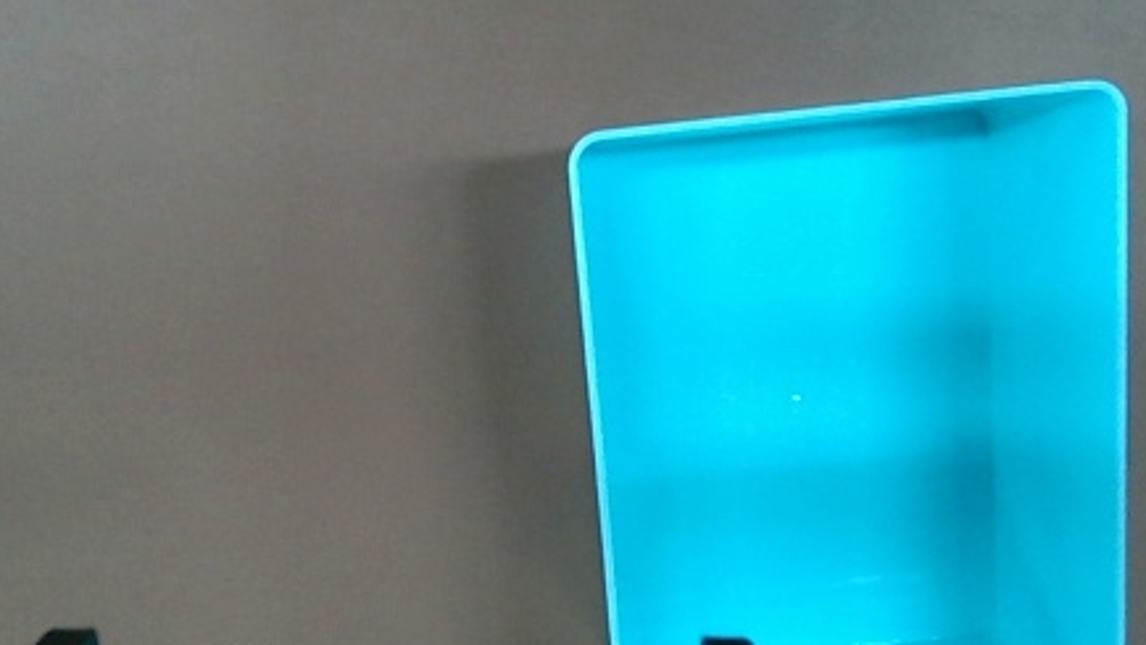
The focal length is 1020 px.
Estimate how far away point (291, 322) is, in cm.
53.8
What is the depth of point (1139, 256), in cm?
53.4
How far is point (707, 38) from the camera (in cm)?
51.8
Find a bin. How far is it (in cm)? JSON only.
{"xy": [852, 440], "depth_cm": 54.7}
